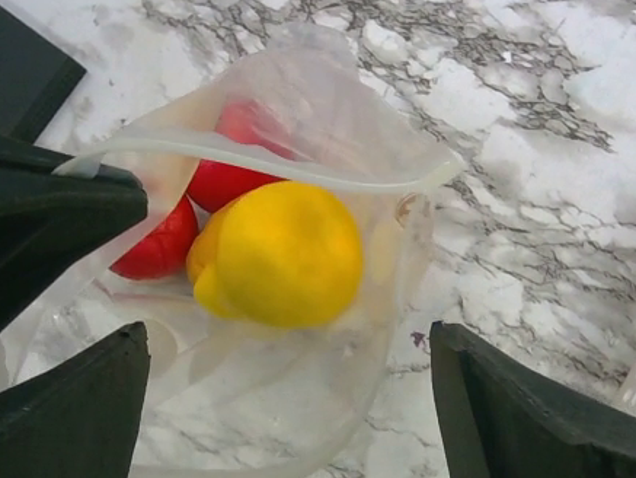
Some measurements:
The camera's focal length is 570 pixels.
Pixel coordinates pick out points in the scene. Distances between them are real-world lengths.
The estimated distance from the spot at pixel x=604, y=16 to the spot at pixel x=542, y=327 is 21 centimeters.
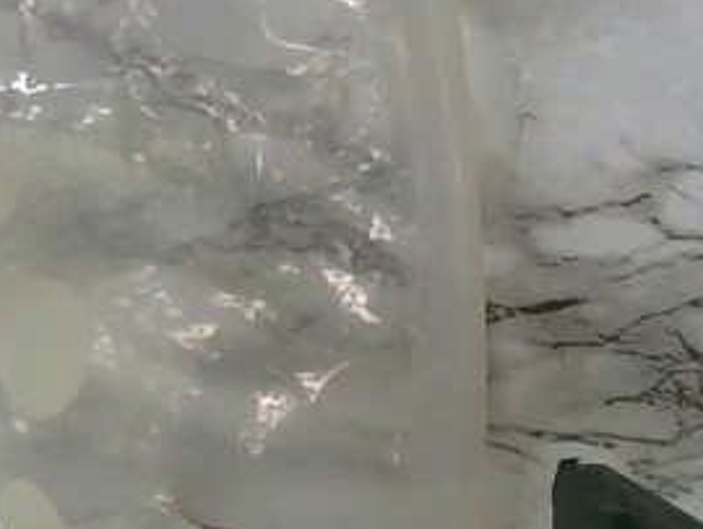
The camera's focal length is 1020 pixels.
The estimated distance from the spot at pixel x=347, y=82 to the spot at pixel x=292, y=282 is 4 centimeters.
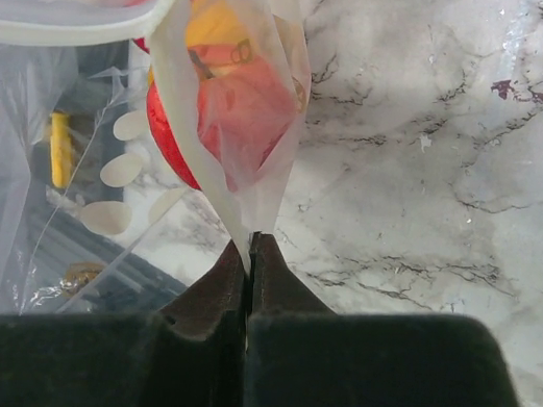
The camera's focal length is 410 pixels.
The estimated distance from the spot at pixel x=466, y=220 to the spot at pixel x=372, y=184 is 6 centimeters.
